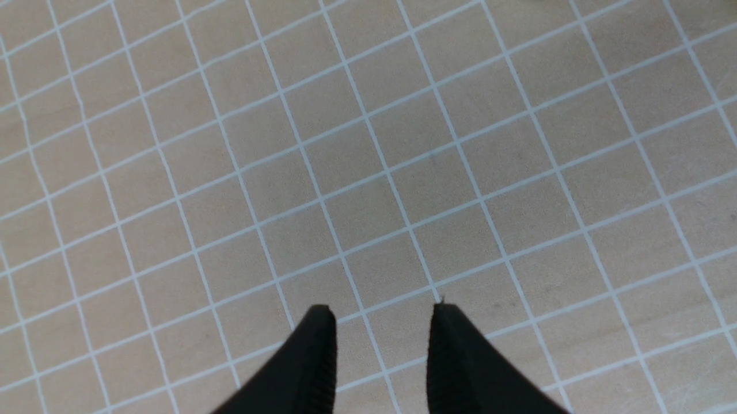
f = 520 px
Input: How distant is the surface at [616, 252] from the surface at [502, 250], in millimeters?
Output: About 65 millimeters.
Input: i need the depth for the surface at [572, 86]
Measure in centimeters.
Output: About 31.6 centimeters.
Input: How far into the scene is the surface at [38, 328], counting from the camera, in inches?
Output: About 14.8 inches.
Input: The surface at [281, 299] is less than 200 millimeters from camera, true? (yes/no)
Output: No.
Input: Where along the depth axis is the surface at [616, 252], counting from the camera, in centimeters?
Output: About 30.5 centimeters.
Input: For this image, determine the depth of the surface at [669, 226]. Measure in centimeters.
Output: About 30.0 centimeters.
